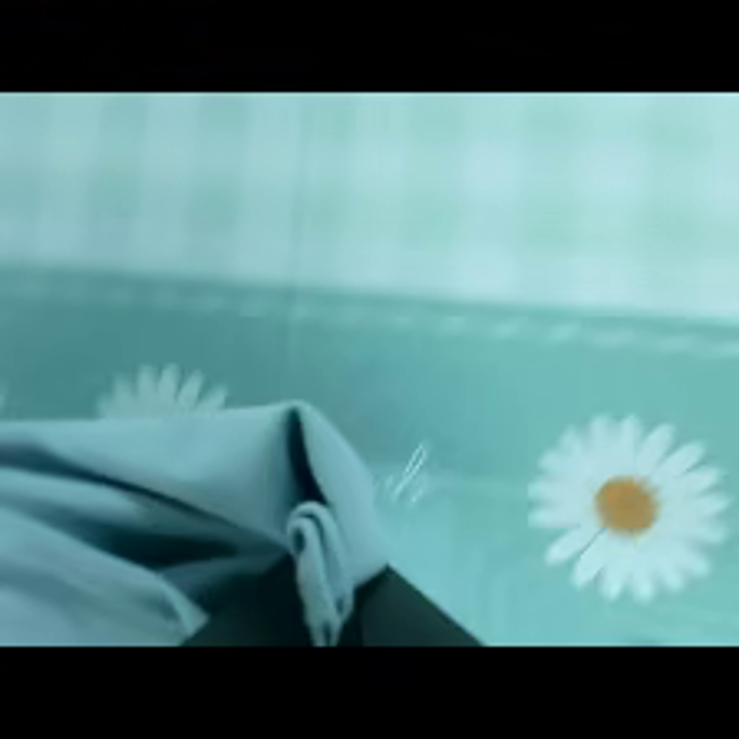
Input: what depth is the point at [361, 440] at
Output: Approximately 52.2 cm.
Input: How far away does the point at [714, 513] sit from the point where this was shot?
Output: Approximately 48.3 cm.
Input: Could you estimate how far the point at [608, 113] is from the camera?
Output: Approximately 52.6 cm.
